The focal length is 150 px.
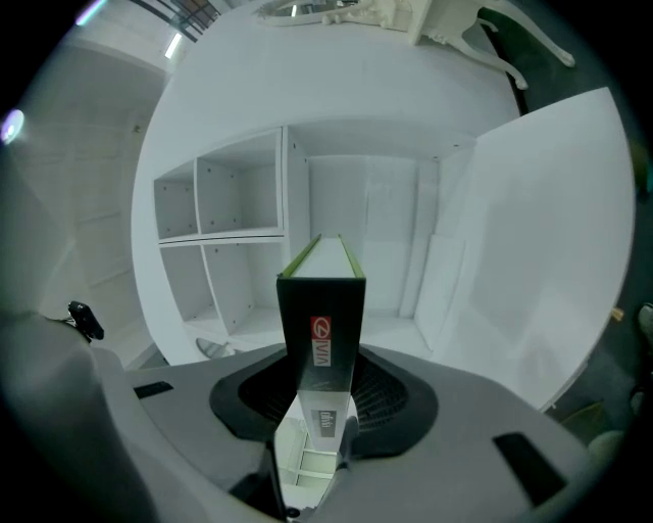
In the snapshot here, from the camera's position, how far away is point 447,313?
0.413 m

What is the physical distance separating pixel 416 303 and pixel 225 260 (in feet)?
2.730

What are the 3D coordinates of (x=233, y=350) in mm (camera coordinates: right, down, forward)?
(-401, 382, 553)

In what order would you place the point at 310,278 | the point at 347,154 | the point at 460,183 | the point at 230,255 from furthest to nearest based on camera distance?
the point at 230,255 > the point at 347,154 > the point at 460,183 > the point at 310,278

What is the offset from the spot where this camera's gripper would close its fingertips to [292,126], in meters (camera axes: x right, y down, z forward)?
(-0.077, -0.389, 0.198)

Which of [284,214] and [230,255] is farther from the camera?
[230,255]

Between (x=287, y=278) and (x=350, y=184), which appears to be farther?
(x=350, y=184)

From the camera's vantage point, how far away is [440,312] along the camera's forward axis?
17.80 inches

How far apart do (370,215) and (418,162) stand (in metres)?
0.282

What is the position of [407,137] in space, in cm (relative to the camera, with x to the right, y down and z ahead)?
(22.9, -35.1, 33.5)

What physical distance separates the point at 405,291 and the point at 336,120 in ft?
2.166

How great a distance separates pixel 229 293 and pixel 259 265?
18.8 centimetres

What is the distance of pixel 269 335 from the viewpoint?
0.568m

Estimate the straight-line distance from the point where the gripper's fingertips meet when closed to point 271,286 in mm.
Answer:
661

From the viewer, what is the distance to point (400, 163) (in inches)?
19.56

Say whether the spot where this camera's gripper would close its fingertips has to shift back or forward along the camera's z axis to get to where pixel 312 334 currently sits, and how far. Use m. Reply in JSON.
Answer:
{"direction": "back", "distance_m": 0.032}

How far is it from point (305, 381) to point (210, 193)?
60.7 cm

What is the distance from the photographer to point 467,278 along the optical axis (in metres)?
0.340

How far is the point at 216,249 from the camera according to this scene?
0.495m

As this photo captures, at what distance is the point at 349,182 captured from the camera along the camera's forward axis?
0.546 metres

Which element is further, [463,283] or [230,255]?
[230,255]

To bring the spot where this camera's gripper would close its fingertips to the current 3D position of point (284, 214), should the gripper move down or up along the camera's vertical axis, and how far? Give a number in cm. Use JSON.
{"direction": "up", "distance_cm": 17.4}

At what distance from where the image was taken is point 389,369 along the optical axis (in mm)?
62

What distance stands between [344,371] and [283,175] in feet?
1.312

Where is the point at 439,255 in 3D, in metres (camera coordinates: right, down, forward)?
(0.407, -0.022, 0.485)

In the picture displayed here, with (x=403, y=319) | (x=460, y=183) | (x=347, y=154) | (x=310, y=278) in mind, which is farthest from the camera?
(x=403, y=319)

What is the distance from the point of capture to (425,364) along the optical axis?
61mm
